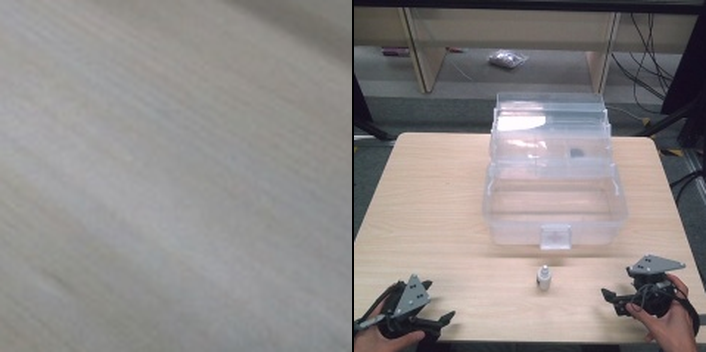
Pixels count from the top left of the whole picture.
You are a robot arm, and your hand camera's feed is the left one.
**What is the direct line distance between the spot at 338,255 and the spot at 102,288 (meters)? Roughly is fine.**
About 0.05 meters.

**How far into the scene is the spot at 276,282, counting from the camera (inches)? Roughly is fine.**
About 5 inches.

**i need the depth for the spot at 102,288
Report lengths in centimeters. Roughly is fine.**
About 14 centimeters.

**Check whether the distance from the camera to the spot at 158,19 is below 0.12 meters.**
No.

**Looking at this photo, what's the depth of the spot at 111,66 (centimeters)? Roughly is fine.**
About 16 centimeters.

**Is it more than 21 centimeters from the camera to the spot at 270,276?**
No.

